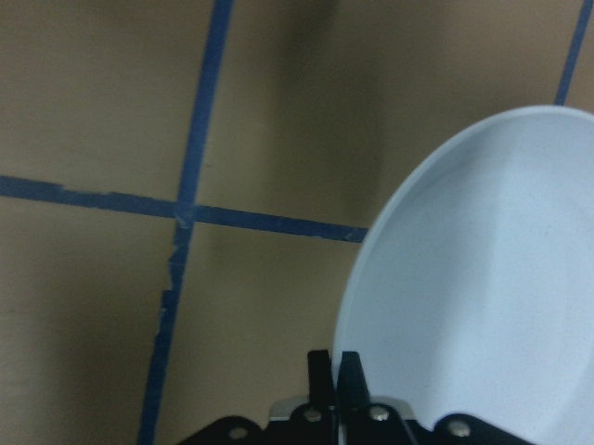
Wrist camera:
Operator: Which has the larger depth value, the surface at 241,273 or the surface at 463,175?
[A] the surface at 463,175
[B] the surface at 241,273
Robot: [B] the surface at 241,273
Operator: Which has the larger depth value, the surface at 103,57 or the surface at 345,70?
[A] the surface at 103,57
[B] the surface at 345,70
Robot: [B] the surface at 345,70
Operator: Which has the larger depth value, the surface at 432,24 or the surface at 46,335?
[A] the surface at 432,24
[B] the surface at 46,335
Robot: [A] the surface at 432,24
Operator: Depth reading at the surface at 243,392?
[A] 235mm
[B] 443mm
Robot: [A] 235mm
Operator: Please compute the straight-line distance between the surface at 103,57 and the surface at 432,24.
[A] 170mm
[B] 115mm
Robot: [A] 170mm
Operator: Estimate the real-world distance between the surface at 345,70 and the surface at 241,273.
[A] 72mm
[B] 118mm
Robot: [B] 118mm
